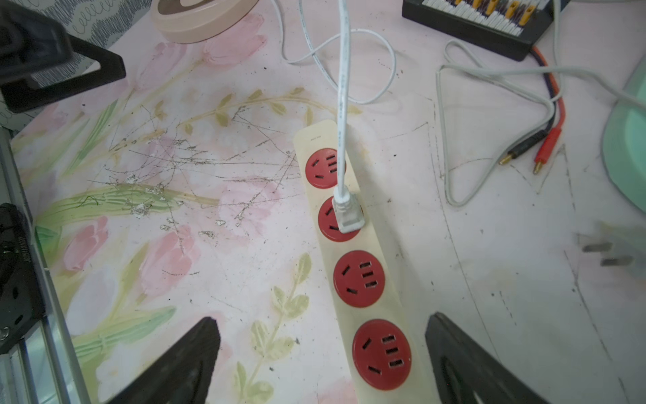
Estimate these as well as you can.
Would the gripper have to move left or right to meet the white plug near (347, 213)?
right
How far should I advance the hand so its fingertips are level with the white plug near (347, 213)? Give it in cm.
7.6
